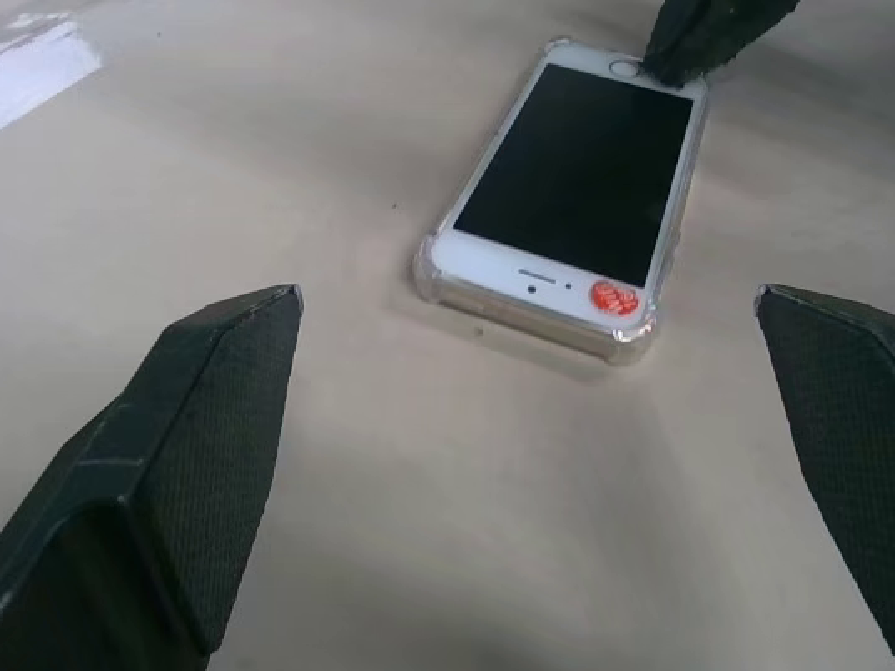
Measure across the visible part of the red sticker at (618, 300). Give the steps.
Physical size ≈ 1.1 cm
Edges: (592, 291), (637, 308)
Apparent size = √((637 − 592)² + (308 − 291)²) = 48 px
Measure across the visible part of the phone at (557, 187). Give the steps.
Physical size ≈ 5.4 cm
Edges: (481, 162), (679, 227)
Apparent size = √((679 − 481)² + (227 − 162)²) = 208 px
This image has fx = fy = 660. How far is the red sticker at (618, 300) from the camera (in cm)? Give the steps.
Distance = focal length × physical size ÷ apparent size = 660 × 1.1 ÷ 48 = 15.1 cm
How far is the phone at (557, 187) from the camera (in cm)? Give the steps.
Distance = focal length × physical size ÷ apparent size = 660 × 5.4 ÷ 208 = 17.1 cm
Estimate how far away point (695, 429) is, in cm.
13.0
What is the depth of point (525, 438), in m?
0.127
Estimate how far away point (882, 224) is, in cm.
17.6
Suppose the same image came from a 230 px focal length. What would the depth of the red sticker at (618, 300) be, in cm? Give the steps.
Distance = focal length × physical size ÷ apparent size = 230 × 1.1 ÷ 48 = 5.3 cm
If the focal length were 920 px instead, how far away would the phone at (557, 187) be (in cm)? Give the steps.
Distance = focal length × physical size ÷ apparent size = 920 × 5.4 ÷ 208 = 23.9 cm
